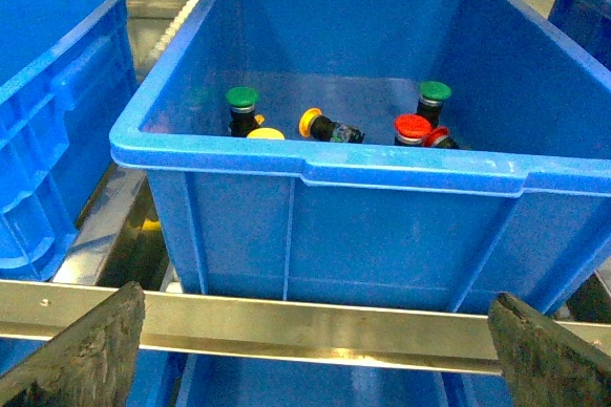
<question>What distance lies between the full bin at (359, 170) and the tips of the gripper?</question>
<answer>13.7 cm.</answer>
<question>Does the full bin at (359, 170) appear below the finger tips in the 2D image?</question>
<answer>No.</answer>
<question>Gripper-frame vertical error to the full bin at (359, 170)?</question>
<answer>2.7 cm down.</answer>
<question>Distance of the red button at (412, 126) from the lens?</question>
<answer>47.9 cm.</answer>
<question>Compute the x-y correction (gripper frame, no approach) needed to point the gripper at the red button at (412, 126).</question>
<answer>14.9 cm right, then 9.0 cm down.</answer>
